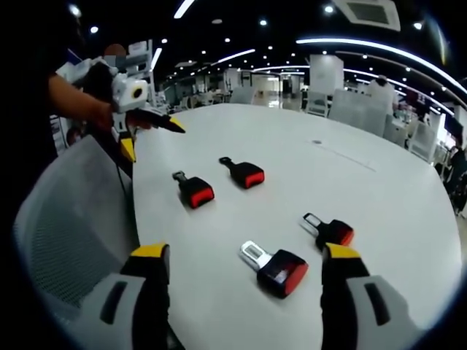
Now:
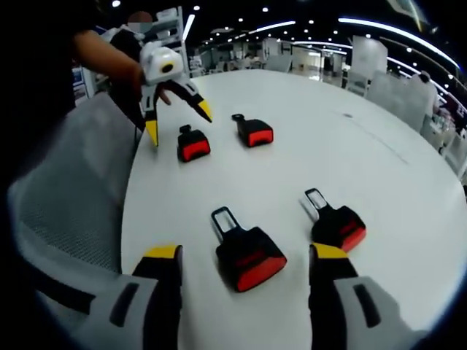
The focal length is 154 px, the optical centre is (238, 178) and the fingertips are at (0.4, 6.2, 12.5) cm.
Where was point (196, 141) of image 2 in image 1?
[201, 189]
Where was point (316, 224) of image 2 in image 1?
[317, 238]
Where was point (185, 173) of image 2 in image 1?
[197, 219]
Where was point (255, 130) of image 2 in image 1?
[249, 173]
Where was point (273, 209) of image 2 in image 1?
[283, 235]
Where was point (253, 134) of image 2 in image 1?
[248, 177]
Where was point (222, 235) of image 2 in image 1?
[255, 263]
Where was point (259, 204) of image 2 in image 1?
[271, 233]
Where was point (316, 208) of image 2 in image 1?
[314, 226]
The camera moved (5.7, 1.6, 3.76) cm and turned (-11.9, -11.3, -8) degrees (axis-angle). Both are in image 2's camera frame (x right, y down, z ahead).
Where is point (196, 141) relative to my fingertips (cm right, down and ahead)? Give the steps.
Match in image 1: (201, 189)
Lens distortion: small
Corrected for the turn = (201, 189) rotated by (11.9, 11.3, 8) degrees = (233, 154)
Disparity in x = 233 - 196 = 37 px
Pixels from centre = 233 - 238 = -5 px
Depth = (focal length * move right - pixels from centre * move ahead) / disparity = (154 * 5.7 - (-5) * 3.76) / 37 = (877.8 - (-18.8)) / 37 = 896.6 / 37 = 24.2 cm
Right of the camera ≈ -6.9 cm
Down from the camera ≈ -6.2 cm
Offset = (right, down, depth) - fingertips = (-6.9, -6.2, 24.2) - (0.4, 6.2, 12.5) = (-7.3, -12.4, 11.7) cm
Is that point where the fingertips would close? no
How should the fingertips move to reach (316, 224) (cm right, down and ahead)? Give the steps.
Match in image 1: (317, 238)
Lens distortion: too large to triangulate
Estimated depth ≈ 13.3 cm
Right of the camera ≈ 7.6 cm
Down from the camera ≈ 4.5 cm
Offset = (right, down, depth) - fingertips = (7.6, 4.5, 13.3) - (0.4, 6.2, 12.5) = (7.2, -1.7, 0.8) cm
Is that point where the fingertips would close? no
